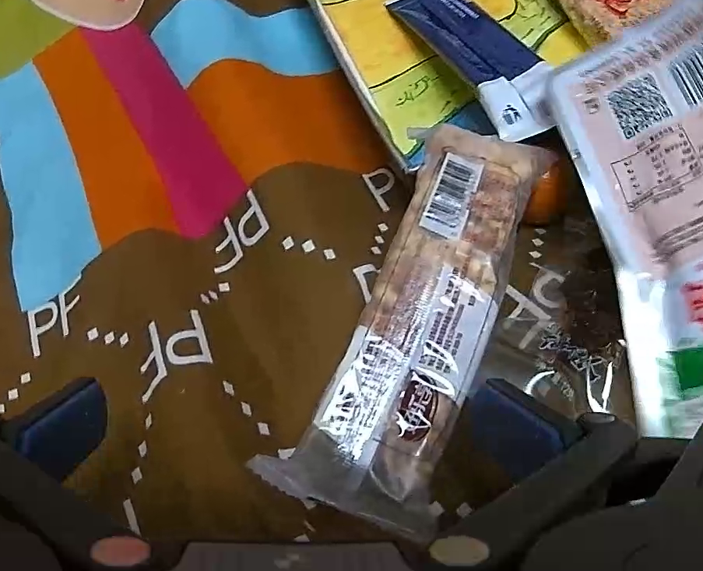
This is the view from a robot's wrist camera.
Find the distance between the dark blue sachet @ (465, 40) and the camera. approximately 10.4in
What's the distance between the point @ (349, 15) and the cartoon-print cloth @ (54, 169)? approximately 7.9in
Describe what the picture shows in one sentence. A gripper with dark blue pads is positioned around a clear-wrapped snack bar lying on a colorful printed cloth, with other packages nearby.
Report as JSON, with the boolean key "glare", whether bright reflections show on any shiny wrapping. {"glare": true}
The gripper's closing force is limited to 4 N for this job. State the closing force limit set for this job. The closing force limit is 4 N.
